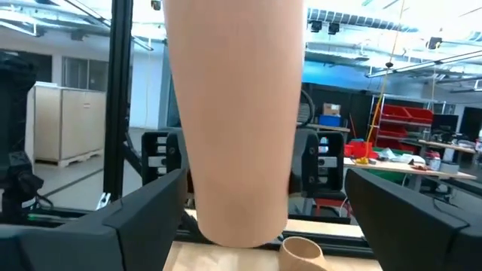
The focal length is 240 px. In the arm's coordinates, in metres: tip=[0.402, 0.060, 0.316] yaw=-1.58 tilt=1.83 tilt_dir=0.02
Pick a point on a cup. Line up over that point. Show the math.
Cup: pixel (237, 120)
Where the gripper would land: (265, 177)
Error right in the image ~ -0.015 m
Error up in the image ~ 0.001 m
Image right, in the arm's axes = (cos(yaw), sin(yaw)) = (cos(-1.58), sin(-1.58)) = (-0.009, -1.000)
Image up, in the arm's axes = (-sin(yaw), cos(yaw)) = (1.000, -0.009)
Move = error right * image right + error up * image up = -0.015 * (-0.009, -1.000) + 0.001 * (1.000, -0.009) = (0.001, 0.015) m
New position = tip + move = (0.402, 0.060) + (0.001, 0.015) = (0.403, 0.075) m
Length of the move = sqrt(0.001**2 + 0.015**2) = 0.015 m
Lined up to begin with (within 0.02 m)? 0.015 < 0.02, so yes
